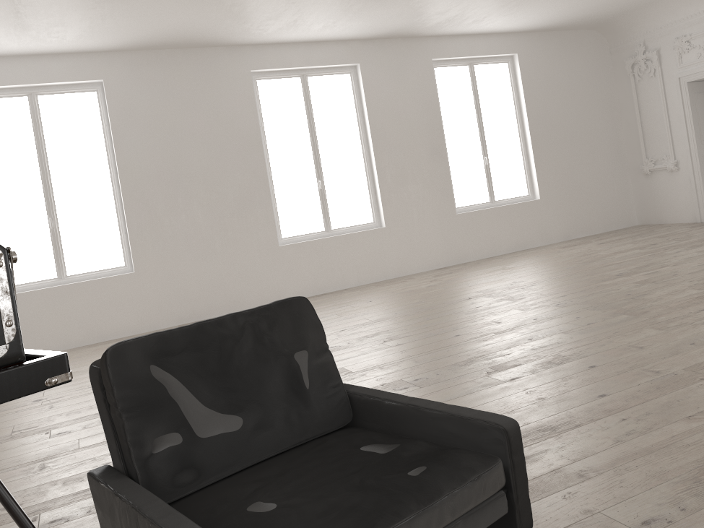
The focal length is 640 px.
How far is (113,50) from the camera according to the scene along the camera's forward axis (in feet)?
27.5

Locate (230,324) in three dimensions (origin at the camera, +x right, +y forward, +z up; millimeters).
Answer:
(-426, 2267, -211)

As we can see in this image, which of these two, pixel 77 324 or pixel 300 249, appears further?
pixel 300 249

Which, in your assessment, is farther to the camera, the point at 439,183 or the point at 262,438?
the point at 439,183

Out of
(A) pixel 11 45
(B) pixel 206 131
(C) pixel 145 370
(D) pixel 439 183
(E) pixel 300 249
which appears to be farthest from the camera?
(D) pixel 439 183

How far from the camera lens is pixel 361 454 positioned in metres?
2.00

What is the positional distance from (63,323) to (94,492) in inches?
273

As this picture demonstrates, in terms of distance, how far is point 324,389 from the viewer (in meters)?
2.36

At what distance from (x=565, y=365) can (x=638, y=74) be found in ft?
30.1

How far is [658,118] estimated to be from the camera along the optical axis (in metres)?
11.3

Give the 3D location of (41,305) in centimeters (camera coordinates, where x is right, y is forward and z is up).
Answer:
(-396, 820, -52)

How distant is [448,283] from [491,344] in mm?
3591

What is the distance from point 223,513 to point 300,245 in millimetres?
7830

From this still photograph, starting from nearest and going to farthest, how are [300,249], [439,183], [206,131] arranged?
[206,131], [300,249], [439,183]

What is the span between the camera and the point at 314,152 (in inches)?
385

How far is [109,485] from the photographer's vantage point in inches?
74.9

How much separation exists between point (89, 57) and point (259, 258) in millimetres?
3572

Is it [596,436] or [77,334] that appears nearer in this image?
[596,436]

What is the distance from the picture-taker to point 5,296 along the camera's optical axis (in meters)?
1.60

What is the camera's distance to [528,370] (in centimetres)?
431

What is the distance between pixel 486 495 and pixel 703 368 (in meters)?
2.64

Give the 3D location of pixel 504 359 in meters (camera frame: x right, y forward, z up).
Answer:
(1.10, 4.67, -0.68)

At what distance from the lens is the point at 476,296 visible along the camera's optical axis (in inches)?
290
